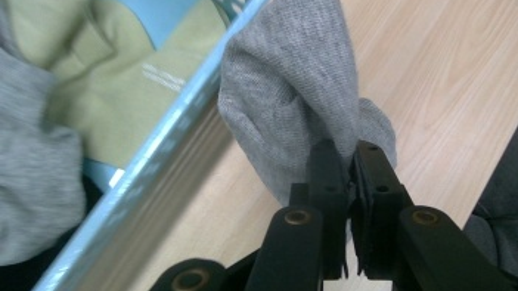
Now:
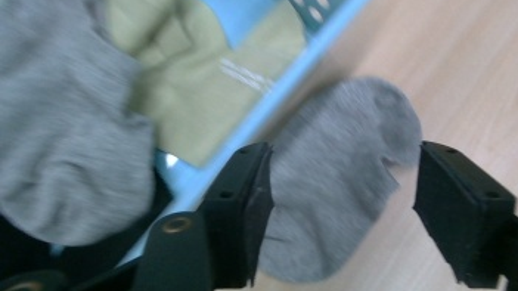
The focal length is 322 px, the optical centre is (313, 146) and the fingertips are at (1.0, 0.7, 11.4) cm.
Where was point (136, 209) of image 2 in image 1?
[70, 221]
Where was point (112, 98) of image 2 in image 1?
[26, 113]
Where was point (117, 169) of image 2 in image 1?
[43, 184]
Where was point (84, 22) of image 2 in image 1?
out of view
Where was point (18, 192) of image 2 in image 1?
out of view
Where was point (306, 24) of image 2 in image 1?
[230, 19]
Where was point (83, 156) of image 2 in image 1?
[5, 175]
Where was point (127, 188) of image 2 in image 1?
[57, 202]
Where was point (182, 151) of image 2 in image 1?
[114, 158]
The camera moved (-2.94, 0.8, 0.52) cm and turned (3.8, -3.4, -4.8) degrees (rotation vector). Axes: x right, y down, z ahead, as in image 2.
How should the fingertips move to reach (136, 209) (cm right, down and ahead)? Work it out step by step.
Match in image 1: (70, 221)
Lens distortion: small
Without the rotation = (70, 221) rotated by (-3.8, 3.4, 4.8) degrees = (89, 221)
Disparity in x = 89 - 136 = -47 px
Pixels from centre = 89 - 313 = -224 px
Depth = (focal length * move right - pixels from centre * move ahead) / disparity = (322 * (-2.94) - (-224) * 0.52) / (-47) = (-946.68 - (-116.48)) / (-47) = -830.2 / (-47) = 17.7 cm
Right of the camera = (x - centre x) * depth / focal length = (136 - 313) * 17.7 / 322 = -9.7 cm
Down from the camera = (y - centre y) * depth / focal length = (209 - 146) * 17.7 / 322 = 3.5 cm
Offset = (right, down, depth) - fingertips = (-9.7, 3.5, 17.7) - (1.0, 0.7, 11.4) = (-10.7, 2.8, 6.3) cm
Between the fingers? no
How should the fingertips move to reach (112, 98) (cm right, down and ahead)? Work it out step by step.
Match in image 1: (26, 113)
Lens distortion: small
Without the rotation = (26, 113) rotated by (-3.8, 3.4, 4.8) degrees = (63, 114)
Disparity in x = 63 - 112 = -49 px
Pixels from centre = 63 - 313 = -250 px
Depth = (focal length * move right - pixels from centre * move ahead) / disparity = (322 * (-2.94) - (-250) * 0.52) / (-49) = (-946.68 - (-130)) / (-49) = -816.68 / (-49) = 16.7 cm
Right of the camera = (x - centre x) * depth / focal length = (112 - 313) * 16.7 / 322 = -10.4 cm
Down from the camera = (y - centre y) * depth / focal length = (98 - 146) * 16.7 / 322 = -2.5 cm
Offset = (right, down, depth) - fingertips = (-10.4, -2.5, 16.7) - (1.0, 0.7, 11.4) = (-11.4, -3.2, 5.3) cm
Between the fingers? no
